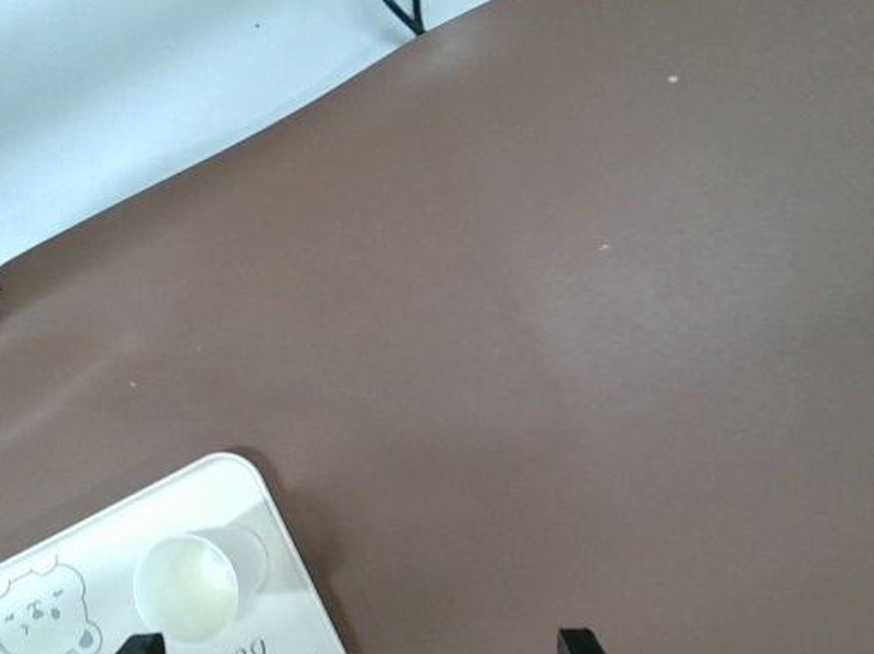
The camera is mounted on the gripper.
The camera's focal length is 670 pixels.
(1) Turn this photo upside down. Is the gripper then to the left or right of the cup?
Solution: left
(2) One statement says the cup is right of the image centre; another says it is left. Which should be rejected, the first or the second?
Solution: the first
